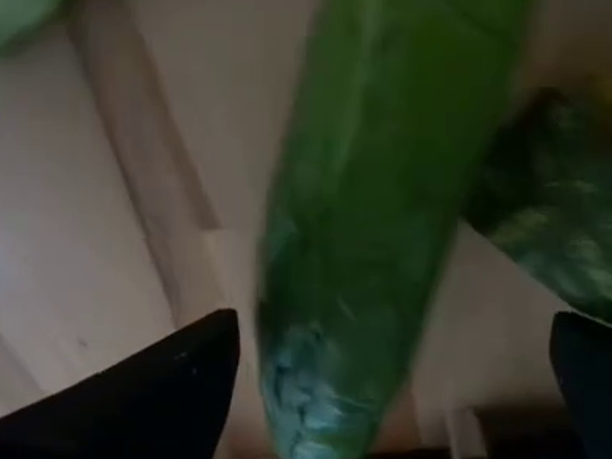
viewer distance to the point at (548, 138):
8.7 centimeters
viewer distance to the cucumber at (373, 197):
8.1 centimeters
viewer distance to the point at (10, 167):
12.2 centimeters
viewer distance to the point at (537, 49):
9.7 centimeters
viewer distance to the point at (261, 93):
10.8 centimeters
viewer distance to the point at (483, 358):
14.8 centimeters
